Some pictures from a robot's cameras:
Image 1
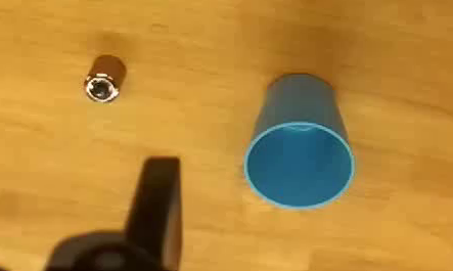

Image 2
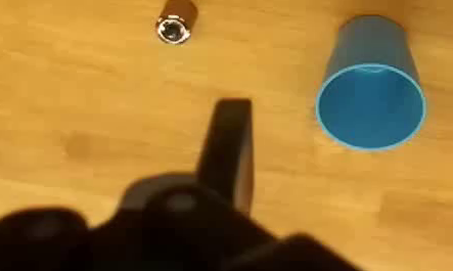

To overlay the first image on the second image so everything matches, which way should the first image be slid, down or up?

up

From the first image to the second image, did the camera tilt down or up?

down

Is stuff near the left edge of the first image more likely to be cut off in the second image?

no

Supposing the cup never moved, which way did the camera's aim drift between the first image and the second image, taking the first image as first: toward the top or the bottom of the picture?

the bottom

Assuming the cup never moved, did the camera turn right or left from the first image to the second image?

left

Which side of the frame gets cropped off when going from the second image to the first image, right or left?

left

